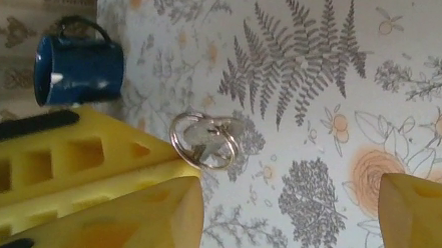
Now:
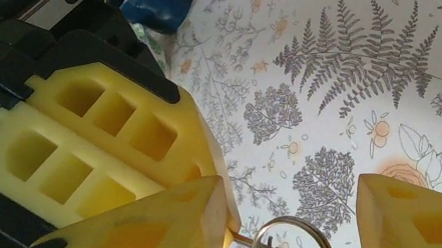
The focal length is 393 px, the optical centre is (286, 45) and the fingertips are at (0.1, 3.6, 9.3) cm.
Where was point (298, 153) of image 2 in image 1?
[274, 176]
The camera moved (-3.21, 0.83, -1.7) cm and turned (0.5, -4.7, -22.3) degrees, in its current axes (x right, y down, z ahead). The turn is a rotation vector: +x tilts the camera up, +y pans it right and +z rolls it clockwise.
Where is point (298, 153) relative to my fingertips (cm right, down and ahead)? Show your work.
Same point in image 1: (274, 176)
Lens distortion: small
With the camera's turn undone = (274, 176) rotated by (-0.5, 4.7, 22.3) degrees = (256, 171)
Shift in x = 256 − 298 = -42 px
Pixels from centre = 256 − 286 = -30 px
Depth = (focal length × move right − pixels from centre × move ahead) / shift = (393 × (-3.21) − (-30) × (-1.7)) / (-42) = (-1261.53 − 51) / (-42) = -1312.53 / (-42) = 31.3 cm
Right of the camera = (x − centre x) × depth / focal length = (298 − 286) × 31.3 / 393 = 1.0 cm
Down from the camera = (y − centre y) × depth / focal length = (153 − 45) × 31.3 / 393 = 8.6 cm
From the fingertips = (right, down, depth) − fingertips = (1.0, 8.6, 31.3) − (0.1, 3.6, 9.3) = (0.9, 5.0, 22.0) cm
Would the fingertips close on that exact spot? no
